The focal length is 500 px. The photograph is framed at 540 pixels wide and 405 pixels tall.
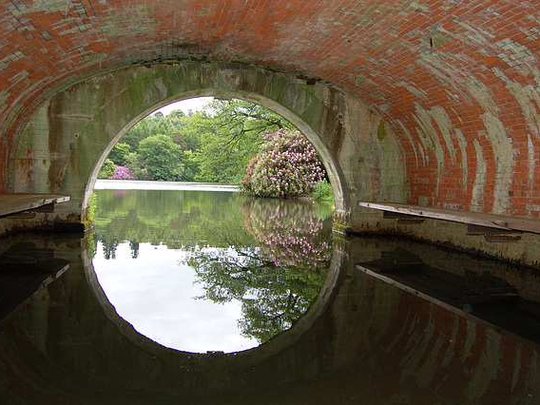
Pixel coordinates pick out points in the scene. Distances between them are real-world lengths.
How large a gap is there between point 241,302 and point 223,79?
5405mm

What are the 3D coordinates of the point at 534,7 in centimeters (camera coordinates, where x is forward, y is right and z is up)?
(452, 240, 177)

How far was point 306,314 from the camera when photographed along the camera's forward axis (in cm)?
444

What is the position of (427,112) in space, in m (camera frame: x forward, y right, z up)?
(8.42, 2.64, 1.51)

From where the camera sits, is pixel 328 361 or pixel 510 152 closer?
pixel 328 361

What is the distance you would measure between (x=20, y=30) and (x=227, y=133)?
14.5 metres

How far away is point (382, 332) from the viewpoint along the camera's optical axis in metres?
3.92

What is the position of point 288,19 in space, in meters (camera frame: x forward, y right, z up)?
(6.21, 0.23, 2.26)

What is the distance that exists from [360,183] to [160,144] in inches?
2167

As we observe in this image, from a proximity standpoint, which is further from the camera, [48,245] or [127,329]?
[48,245]

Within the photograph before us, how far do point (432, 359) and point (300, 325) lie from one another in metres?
1.12

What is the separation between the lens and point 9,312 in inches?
161

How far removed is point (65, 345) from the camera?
339 centimetres

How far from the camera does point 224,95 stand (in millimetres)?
9663

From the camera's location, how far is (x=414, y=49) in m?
6.52

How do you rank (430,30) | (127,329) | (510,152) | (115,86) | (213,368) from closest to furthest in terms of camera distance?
(213,368)
(127,329)
(430,30)
(510,152)
(115,86)

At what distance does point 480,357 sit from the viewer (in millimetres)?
3408

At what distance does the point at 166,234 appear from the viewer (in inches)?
375

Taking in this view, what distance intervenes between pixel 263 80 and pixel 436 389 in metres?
7.28

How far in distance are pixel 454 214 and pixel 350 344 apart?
132 inches

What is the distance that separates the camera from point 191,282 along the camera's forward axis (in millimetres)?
5459

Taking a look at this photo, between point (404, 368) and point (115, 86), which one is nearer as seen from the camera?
point (404, 368)

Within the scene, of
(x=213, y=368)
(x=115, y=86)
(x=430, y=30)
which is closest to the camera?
(x=213, y=368)
